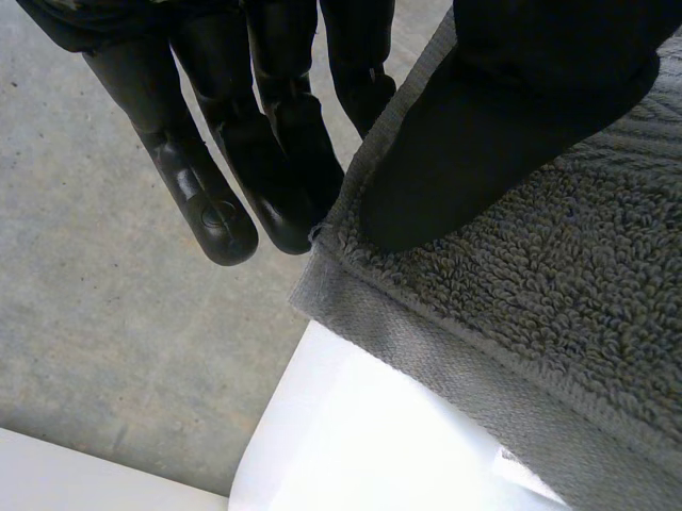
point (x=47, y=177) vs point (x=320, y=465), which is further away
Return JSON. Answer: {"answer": "point (x=47, y=177)"}
